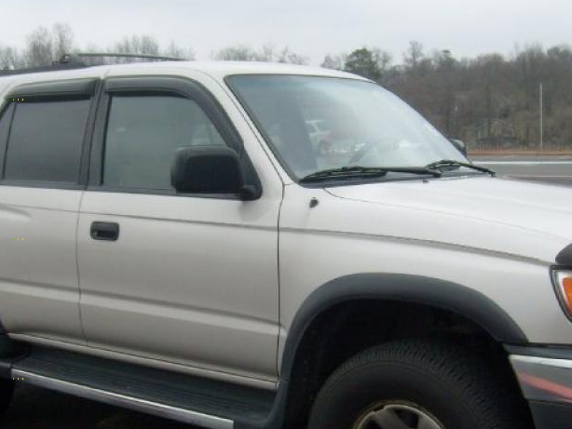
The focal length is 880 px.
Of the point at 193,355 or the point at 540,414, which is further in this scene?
the point at 193,355

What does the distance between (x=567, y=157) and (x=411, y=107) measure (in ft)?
149

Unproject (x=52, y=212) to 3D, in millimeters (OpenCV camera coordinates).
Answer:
(-1152, -8, 4365)

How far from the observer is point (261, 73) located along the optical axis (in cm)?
422

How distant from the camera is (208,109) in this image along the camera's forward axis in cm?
396

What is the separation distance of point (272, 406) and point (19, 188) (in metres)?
1.92

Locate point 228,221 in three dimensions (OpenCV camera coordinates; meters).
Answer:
(-0.24, 0.03, 3.69)

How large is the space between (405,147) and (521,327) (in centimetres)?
159

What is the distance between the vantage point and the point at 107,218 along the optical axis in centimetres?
412

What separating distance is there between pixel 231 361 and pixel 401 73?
63.3m

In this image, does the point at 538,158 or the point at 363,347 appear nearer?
the point at 363,347

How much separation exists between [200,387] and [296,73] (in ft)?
5.35

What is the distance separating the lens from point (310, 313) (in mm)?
3341

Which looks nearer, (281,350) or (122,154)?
(281,350)

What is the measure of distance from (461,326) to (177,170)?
4.19 ft

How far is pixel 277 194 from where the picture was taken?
3.60m

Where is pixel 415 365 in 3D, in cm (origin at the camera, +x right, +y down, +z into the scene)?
(46, 54, 310)

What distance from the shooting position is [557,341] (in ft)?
9.36

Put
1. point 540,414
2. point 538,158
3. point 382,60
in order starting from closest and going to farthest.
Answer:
point 540,414 < point 538,158 < point 382,60

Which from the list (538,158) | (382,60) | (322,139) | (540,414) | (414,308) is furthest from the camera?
(382,60)

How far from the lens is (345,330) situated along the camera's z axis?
140 inches

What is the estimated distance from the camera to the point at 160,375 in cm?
408

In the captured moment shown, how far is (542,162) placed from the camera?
40.3m
